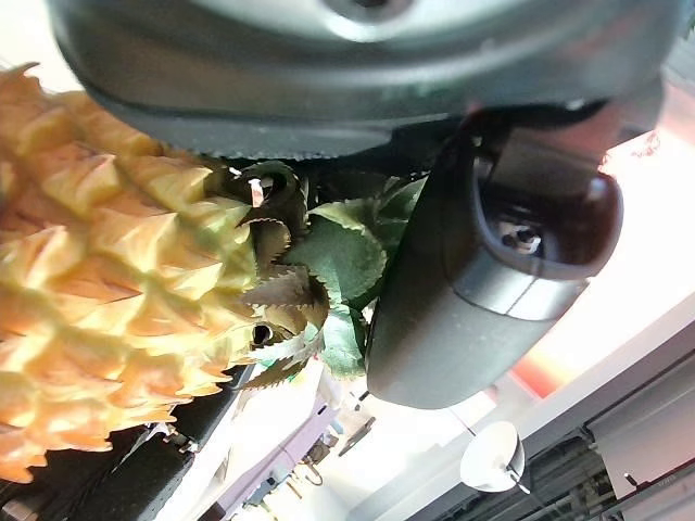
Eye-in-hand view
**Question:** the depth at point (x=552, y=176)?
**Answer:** 5.3 cm.

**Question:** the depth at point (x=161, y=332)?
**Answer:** 7.5 cm.

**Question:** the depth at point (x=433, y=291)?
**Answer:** 6.2 cm.

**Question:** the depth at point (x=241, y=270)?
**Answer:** 7.8 cm.

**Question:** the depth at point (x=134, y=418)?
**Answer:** 8.7 cm.

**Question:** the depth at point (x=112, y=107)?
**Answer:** 5.3 cm.

